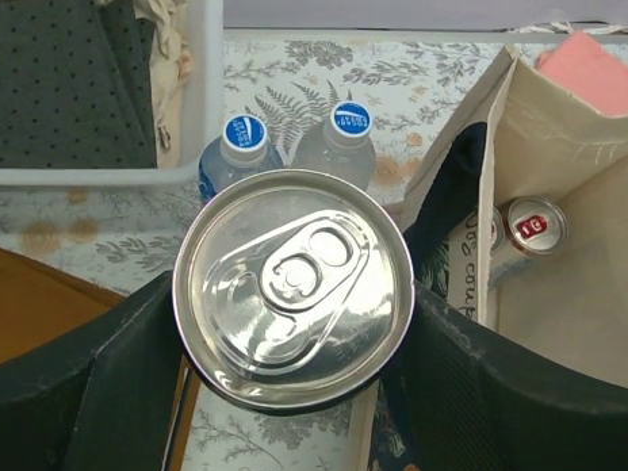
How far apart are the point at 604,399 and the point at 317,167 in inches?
13.01

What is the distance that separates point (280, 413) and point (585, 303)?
1.269 feet

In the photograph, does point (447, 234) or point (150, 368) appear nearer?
point (150, 368)

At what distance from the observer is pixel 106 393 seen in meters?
0.09

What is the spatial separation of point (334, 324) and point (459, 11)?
657mm

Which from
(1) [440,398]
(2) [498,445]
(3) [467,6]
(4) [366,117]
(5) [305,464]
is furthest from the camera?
(3) [467,6]

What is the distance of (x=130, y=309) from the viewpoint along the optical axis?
4.45 inches

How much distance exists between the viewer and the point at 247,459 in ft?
1.51

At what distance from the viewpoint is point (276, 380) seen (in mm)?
118

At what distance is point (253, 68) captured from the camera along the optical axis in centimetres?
60.9

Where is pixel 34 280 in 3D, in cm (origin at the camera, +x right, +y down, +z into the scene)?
(-24.1, 3.9, 44.7)

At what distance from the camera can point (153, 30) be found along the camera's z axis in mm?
533

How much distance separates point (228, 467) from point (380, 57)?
1.579 ft

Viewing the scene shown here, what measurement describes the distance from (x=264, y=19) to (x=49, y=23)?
0.25m

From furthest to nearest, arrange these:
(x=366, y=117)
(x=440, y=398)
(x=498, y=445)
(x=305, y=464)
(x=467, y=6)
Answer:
(x=467, y=6), (x=305, y=464), (x=366, y=117), (x=440, y=398), (x=498, y=445)

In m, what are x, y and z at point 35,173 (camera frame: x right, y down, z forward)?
(-0.222, -0.049, 0.412)

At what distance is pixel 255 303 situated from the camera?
11.9 cm

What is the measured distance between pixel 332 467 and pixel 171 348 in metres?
0.38

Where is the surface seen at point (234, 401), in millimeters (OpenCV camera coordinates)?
(-18, 37, 118)

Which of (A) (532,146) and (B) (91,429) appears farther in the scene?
(A) (532,146)

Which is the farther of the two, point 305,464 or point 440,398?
point 305,464

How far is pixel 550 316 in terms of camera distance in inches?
18.72

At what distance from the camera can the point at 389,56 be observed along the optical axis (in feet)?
2.12
